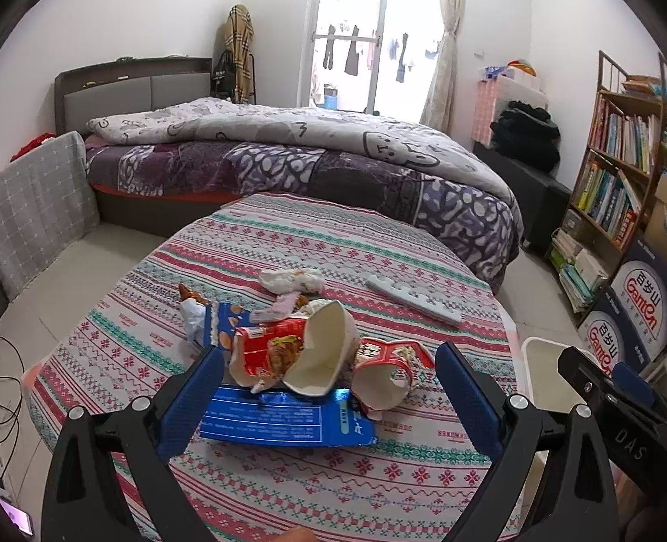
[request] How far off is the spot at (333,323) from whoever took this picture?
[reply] That's 21.9 cm.
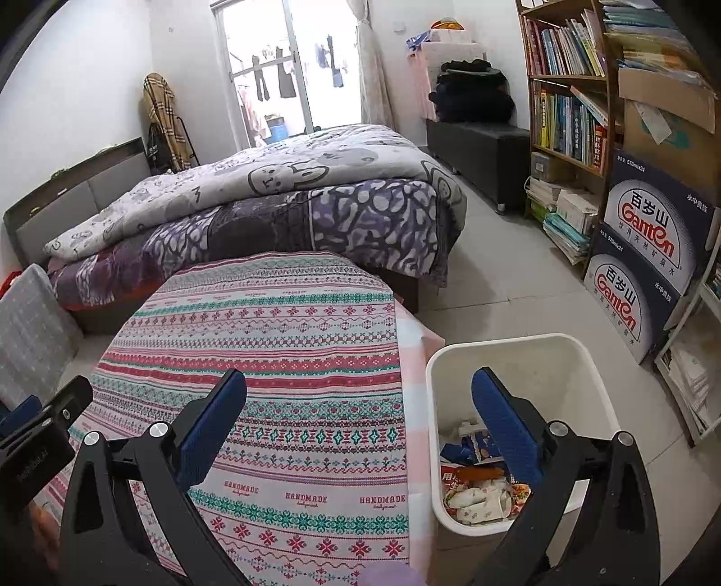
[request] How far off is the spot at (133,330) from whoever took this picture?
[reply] That's 44.4 cm.
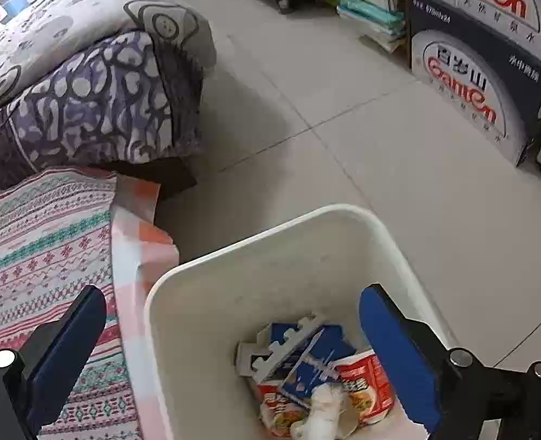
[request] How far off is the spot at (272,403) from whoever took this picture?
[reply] That's 40.4 cm.
